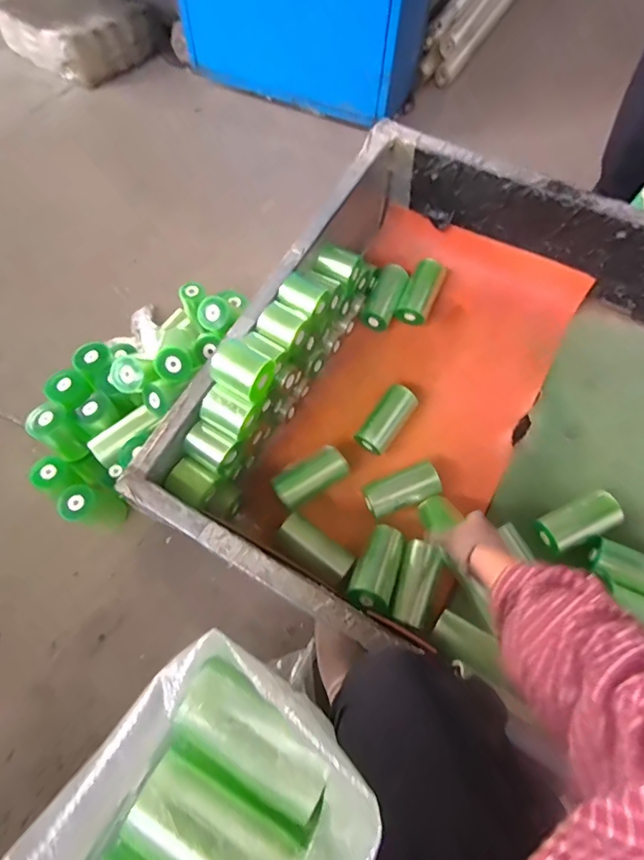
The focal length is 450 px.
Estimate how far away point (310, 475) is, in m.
0.723
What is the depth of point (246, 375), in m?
0.608
